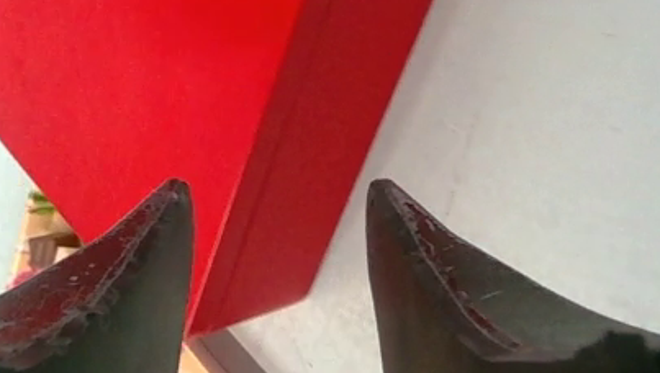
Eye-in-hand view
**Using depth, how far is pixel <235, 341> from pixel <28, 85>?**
About 15.2 cm.

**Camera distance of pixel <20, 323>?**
About 7.7 cm.

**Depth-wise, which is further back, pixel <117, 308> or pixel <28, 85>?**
Pixel <28, 85>.

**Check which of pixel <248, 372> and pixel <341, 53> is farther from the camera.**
Pixel <248, 372>.

